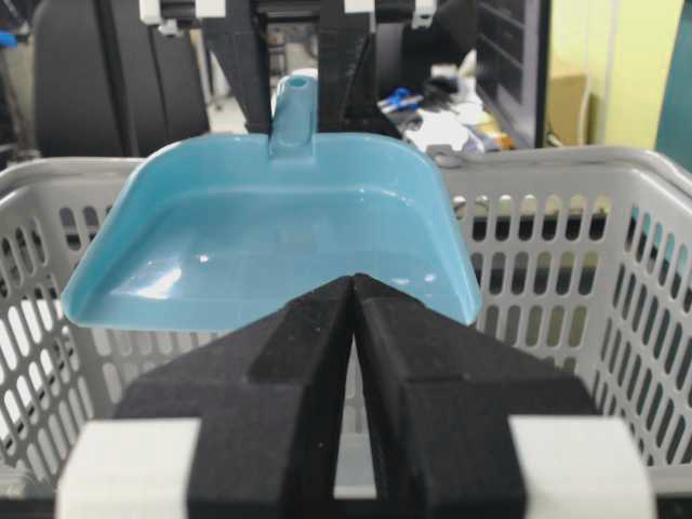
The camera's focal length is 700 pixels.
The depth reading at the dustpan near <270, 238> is 11 in.
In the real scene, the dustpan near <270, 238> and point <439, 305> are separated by 3 in, point to point.
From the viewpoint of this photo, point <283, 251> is 11 in away.
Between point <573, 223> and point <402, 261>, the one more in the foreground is point <402, 261>.
